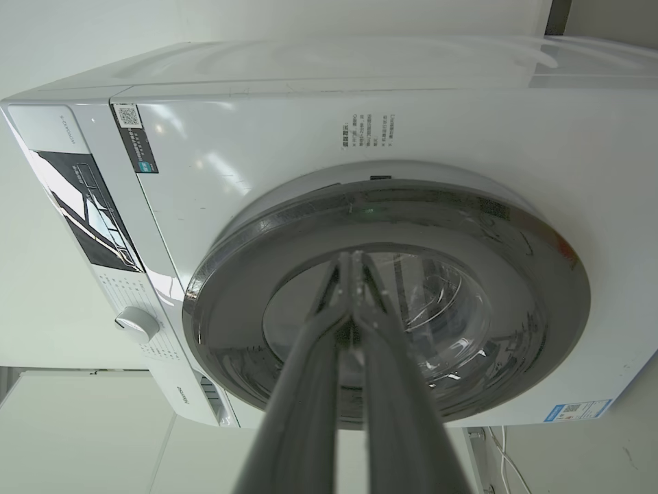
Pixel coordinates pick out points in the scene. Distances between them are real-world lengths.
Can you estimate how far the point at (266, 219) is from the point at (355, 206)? 7.9 cm
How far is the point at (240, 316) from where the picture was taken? 41.4 cm
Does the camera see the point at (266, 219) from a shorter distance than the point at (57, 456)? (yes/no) yes
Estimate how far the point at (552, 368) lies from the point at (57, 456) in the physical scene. 159.8 cm
